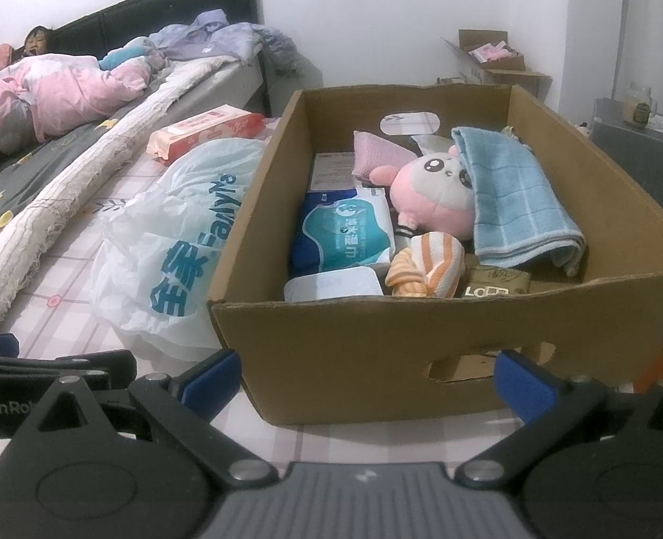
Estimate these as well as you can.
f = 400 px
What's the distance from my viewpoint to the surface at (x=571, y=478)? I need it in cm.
I'd estimate 4.7 centimeters.

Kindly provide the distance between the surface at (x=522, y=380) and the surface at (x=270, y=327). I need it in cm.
Best guess: 12.5 centimeters.

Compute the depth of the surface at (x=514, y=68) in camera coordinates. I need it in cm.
147.6 centimeters.

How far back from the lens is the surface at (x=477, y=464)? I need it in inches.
Its depth is about 2.2 inches.

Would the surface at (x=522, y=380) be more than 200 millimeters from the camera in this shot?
No.

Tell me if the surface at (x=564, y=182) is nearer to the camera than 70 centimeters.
Yes.

